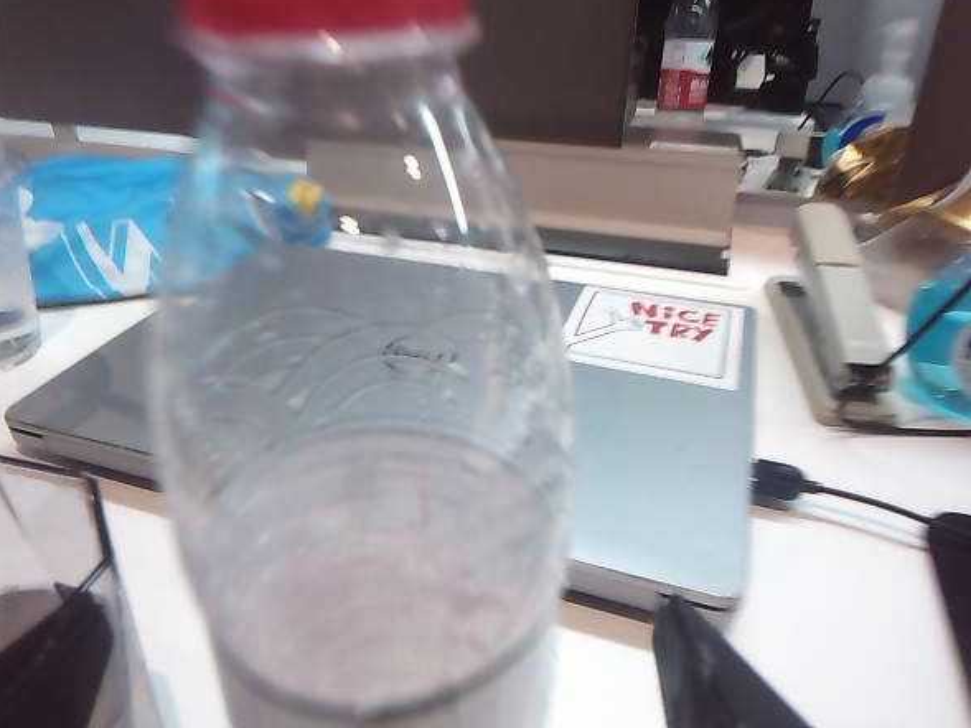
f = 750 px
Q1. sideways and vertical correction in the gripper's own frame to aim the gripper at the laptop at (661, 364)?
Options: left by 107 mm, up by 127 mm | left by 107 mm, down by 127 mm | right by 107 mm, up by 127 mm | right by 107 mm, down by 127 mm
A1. right by 107 mm, down by 127 mm

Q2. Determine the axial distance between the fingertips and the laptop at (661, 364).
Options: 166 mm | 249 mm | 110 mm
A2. 249 mm

